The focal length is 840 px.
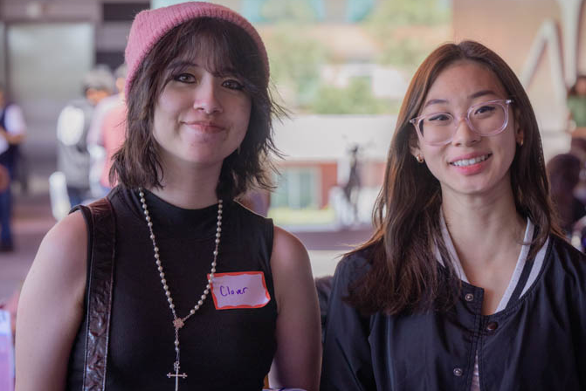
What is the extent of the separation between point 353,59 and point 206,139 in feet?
42.1

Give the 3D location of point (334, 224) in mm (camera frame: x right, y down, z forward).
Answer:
(551, 384, 10948)

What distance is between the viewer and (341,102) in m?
13.8

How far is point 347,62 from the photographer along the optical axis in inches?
552

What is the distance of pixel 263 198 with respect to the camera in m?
3.69

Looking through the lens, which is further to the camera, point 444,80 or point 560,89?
point 560,89

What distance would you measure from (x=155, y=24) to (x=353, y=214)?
938cm

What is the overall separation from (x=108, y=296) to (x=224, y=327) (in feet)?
0.65

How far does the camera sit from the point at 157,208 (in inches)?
58.8

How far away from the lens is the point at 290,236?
1.55 metres

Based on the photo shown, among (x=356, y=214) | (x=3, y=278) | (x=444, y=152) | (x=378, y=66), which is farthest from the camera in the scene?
(x=378, y=66)

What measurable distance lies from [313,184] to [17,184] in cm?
403

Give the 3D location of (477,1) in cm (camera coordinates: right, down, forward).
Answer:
(193, -204, 878)

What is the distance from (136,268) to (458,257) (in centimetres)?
56

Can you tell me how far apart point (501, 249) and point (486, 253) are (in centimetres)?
3

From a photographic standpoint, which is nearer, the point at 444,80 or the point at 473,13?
the point at 444,80

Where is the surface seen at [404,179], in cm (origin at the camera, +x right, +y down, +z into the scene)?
(21, -3, 155)

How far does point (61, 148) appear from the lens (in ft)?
25.7

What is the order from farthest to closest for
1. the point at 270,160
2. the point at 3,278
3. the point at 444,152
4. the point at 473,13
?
the point at 473,13 > the point at 3,278 > the point at 270,160 > the point at 444,152

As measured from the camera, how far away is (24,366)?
4.55 ft

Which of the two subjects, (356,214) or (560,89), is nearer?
(560,89)

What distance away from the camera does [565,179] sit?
3887 millimetres

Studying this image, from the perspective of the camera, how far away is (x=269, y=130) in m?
1.61
